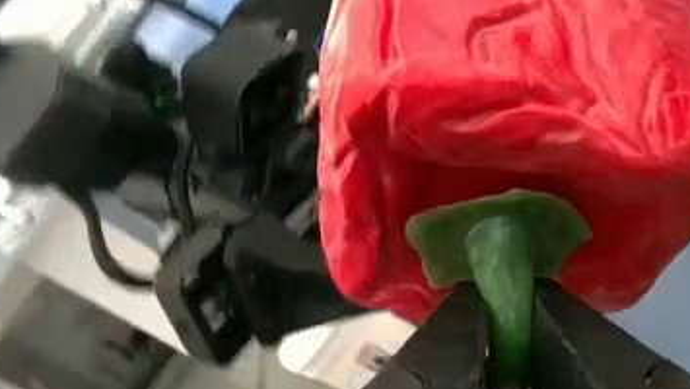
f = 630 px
**Going by depth from the camera, is point [20, 376] the nearer one relative to point [659, 236]?**
No

**How far is point [212, 137] from me, looking through this camera? In centimetres, please. Answer in a sentence.**
Point [212, 137] is at a depth of 31.6cm.

**Which is nearer in depth, point [193, 327] or point [580, 288]? Answer in a sentence.**
Looking at point [193, 327] and point [580, 288], what sits nearer the lens is point [580, 288].

**Could you check if point [265, 362] is closer to the camera than 200cm?**
No

